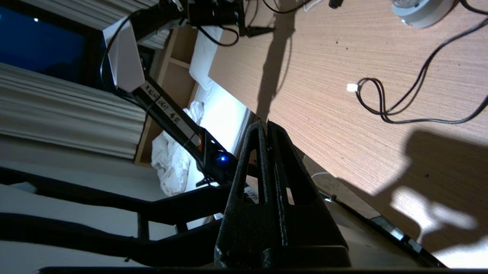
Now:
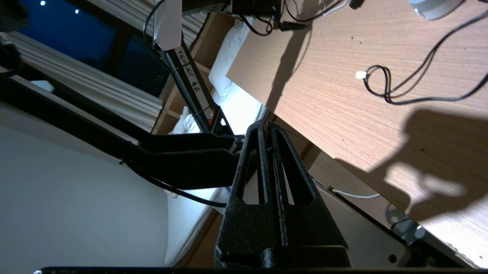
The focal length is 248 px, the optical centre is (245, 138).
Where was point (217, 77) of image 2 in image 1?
[198, 71]
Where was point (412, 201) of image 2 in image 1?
[423, 230]
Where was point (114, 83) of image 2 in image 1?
[93, 93]
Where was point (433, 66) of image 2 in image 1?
[427, 82]
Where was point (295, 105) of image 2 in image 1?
[287, 115]
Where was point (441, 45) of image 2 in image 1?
[433, 58]
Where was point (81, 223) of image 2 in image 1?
hidden
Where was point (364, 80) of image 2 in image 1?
[356, 92]
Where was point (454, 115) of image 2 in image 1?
[456, 139]
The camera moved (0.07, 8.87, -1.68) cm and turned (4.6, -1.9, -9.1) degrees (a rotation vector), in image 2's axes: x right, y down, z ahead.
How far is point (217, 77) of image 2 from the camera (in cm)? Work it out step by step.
Same point in image 1: (198, 71)
Lens distortion: small
Corrected for the turn = (198, 71) rotated by (-4.6, 1.9, 9.1) degrees = (217, 86)
Disparity in y = 86 - 77 = 9 px, too small to triangulate
Estimated depth: about 217.3 cm
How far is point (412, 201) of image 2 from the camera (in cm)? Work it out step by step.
Same point in image 1: (423, 230)
Lens distortion: small
Corrected for the turn = (423, 230) rotated by (-4.6, 1.9, 9.1) degrees = (423, 286)
Disparity in y = 286 - 201 = 85 px
Pixels from centre = 286 - 138 = 148 px
Depth = (focal length * move down - pixels from centre * move ahead) / disparity = (248 * 8.87 - 148 * (-1.68)) / 85 = (2199.76 - (-248.64)) / 85 = 2448.4 / 85 = 28.8 cm
